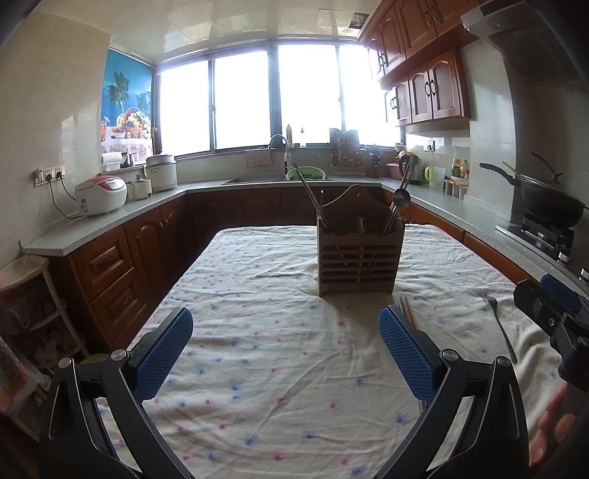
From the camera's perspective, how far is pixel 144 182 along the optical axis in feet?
4.295

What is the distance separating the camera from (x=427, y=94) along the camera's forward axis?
3.269ft

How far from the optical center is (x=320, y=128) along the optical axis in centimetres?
200.8

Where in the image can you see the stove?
[541,235]

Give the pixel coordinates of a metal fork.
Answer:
(501,328)

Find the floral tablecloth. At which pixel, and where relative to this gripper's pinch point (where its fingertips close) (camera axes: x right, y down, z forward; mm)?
(258, 332), offset (-36, 95, 179)

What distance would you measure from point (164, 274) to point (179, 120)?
1741 mm

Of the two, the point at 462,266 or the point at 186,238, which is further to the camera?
the point at 186,238

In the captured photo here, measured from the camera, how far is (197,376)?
22.9cm

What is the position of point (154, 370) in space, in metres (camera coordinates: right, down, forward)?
(-0.049, 0.048, 0.065)

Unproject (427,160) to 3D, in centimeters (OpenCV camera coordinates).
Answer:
(123.1, -69.8, 157.0)

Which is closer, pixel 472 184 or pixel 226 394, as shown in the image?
pixel 226 394

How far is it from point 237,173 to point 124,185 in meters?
1.124

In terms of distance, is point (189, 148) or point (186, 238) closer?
point (186, 238)

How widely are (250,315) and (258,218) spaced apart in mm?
1285

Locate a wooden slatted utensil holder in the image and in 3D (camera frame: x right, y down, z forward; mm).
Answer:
[359,258], at (125, 27, 359)

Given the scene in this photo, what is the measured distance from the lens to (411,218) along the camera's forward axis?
1.043 meters

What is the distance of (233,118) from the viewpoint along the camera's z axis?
2.035 metres

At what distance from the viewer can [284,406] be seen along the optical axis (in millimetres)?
195

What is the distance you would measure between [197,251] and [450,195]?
1.822 meters

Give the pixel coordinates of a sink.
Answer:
(280,179)

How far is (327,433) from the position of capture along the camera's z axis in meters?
0.160
